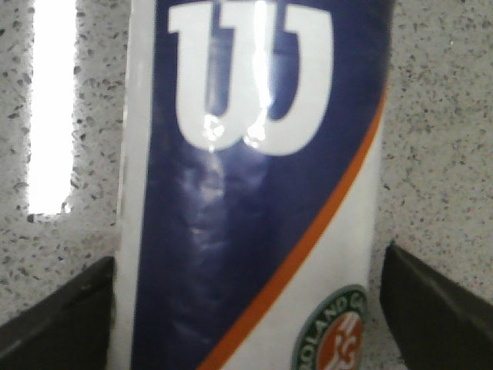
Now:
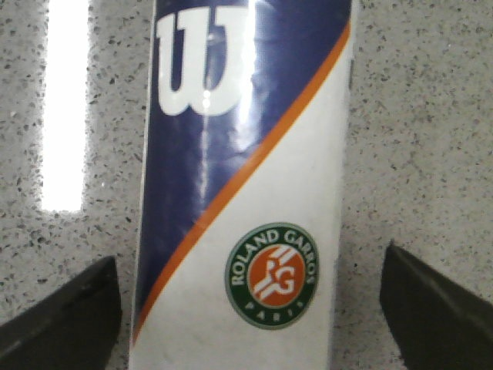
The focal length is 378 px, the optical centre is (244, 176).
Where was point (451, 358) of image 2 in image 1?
on the gripper
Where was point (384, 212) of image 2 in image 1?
[375, 239]
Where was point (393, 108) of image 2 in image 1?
[386, 117]
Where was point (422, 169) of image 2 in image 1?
[420, 189]
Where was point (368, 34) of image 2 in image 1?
hidden
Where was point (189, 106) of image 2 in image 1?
moved
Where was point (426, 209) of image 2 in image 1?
[424, 234]
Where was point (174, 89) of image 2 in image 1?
moved
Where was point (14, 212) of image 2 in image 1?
out of view
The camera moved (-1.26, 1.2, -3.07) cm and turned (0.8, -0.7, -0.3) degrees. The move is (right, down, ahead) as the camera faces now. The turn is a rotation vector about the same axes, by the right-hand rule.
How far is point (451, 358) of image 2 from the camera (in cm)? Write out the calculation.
In image 1: it moves with the camera, so can't triangulate
Depth by eye ≈ 8.0 cm
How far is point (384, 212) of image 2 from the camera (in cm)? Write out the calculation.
In image 1: (375, 239)
Lens distortion: small
Without the rotation = (375, 239) rotated by (-0.8, 0.7, 0.3) degrees = (380, 245)
Shift in y = 245 − 212 = 33 px
Pixels from centre = 245 − 176 = 69 px
Depth = (focal length × move down − pixels from centre × move ahead) / shift = (378 × 1.2 − 69 × (-3.07)) / 33 = (453.6 − (-211.83)) / 33 = 665.43 / 33 = 20.2 cm
